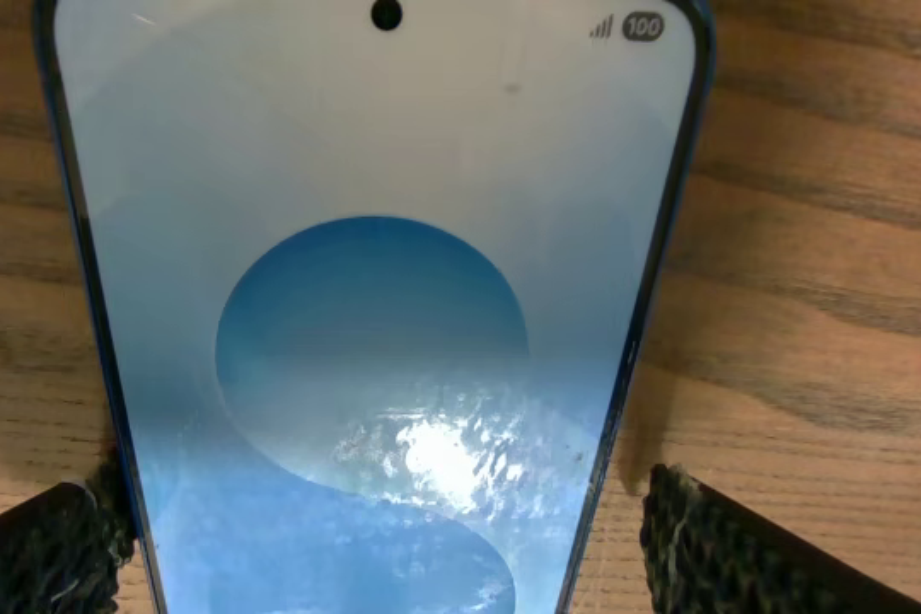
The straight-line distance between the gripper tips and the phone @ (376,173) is 2.2 inches.
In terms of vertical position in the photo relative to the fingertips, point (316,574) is further down.
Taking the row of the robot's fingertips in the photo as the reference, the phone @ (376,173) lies above it.
